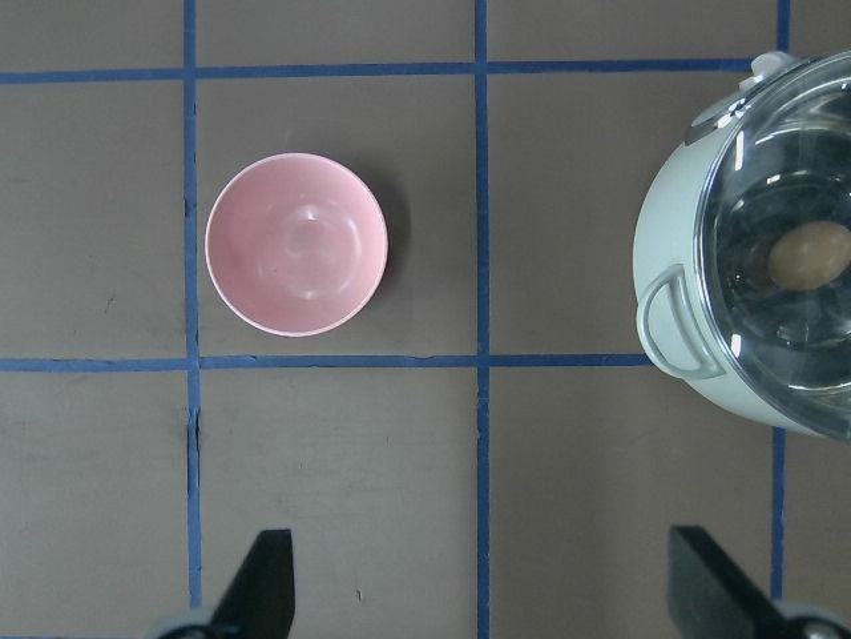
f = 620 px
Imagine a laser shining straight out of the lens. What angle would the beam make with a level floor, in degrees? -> 88°
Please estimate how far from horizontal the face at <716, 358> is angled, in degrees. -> 72°
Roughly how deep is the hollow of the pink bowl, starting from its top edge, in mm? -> 48mm
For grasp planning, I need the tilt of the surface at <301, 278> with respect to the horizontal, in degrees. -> 2°
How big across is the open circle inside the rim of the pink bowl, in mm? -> 126mm
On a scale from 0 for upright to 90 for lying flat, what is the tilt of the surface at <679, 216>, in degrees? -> 5°
